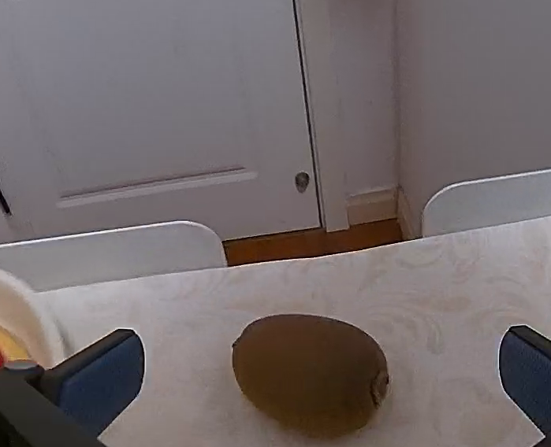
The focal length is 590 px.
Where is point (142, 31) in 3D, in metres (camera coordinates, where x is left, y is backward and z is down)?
(0.267, -1.095, -0.375)

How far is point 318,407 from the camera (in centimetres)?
21.7

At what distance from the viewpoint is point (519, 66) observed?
54.6cm

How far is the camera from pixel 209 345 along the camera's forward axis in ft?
0.901

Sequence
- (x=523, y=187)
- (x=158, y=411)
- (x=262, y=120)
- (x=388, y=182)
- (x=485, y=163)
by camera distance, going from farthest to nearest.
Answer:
(x=388, y=182), (x=262, y=120), (x=485, y=163), (x=523, y=187), (x=158, y=411)

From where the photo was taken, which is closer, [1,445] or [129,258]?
[1,445]

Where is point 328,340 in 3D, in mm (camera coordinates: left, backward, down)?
(-20, -229, 46)

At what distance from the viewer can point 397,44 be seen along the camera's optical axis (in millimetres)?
1129

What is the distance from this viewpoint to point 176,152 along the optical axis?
1280mm

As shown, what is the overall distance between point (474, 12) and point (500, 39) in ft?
0.252

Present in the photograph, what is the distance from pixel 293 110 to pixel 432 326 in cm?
101.0

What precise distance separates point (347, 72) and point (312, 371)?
103.7 cm

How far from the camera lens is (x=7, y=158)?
4.121 feet

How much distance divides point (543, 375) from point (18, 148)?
1318 mm

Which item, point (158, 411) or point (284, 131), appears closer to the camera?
point (158, 411)

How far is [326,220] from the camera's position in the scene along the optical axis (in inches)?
56.08

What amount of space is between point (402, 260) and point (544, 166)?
0.320m

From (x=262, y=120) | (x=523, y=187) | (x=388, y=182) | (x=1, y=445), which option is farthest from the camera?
(x=388, y=182)

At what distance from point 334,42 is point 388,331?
963 millimetres

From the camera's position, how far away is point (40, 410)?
0.084 meters

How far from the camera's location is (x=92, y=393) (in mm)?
116

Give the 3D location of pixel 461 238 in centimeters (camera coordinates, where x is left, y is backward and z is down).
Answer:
(-9.8, -29.9, 0.9)

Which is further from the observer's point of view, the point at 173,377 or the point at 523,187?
the point at 523,187
